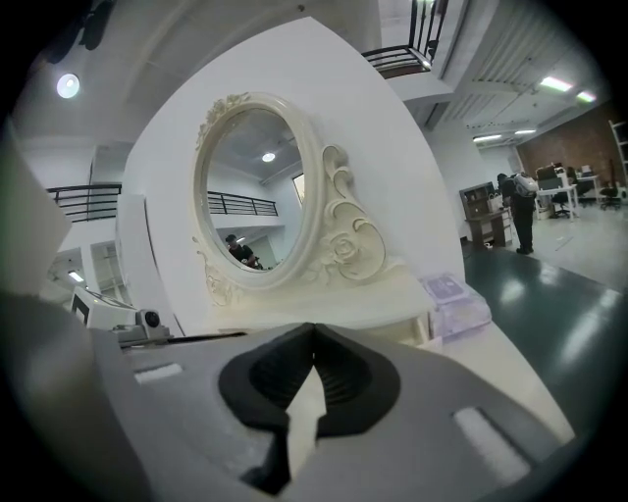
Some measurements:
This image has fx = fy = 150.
Q1. Can you estimate how far the spot at pixel (286,305) is from the spot at pixel (177,241) in cm? Round it. Just the number.
A1. 66

Q2. Estimate the real-world distance between the spot at pixel (371,175) and the spot at pixel (355,291). Answer in cm. Round it. Just the number.
A2. 27

Q3. how far away is the spot at pixel (371,175) from the camera in this shot
Answer in cm. Round it. Just the number.
A3. 30

Q4. the depth at the spot at pixel (369,224) in cm? Round it. Just the number.
A4. 30

Q5. Along the viewing direction, how far away is the spot at pixel (355,291) in cm? Round it. Just the number.
A5. 33

Q6. Which sits further from the lens, the spot at pixel (329,121) or the spot at pixel (177,241)?
A6. spot at pixel (177,241)

Q7. Guess how far the spot at pixel (286,305) is from the lens. Answer in cm. Round it. Just the number.
A7. 40

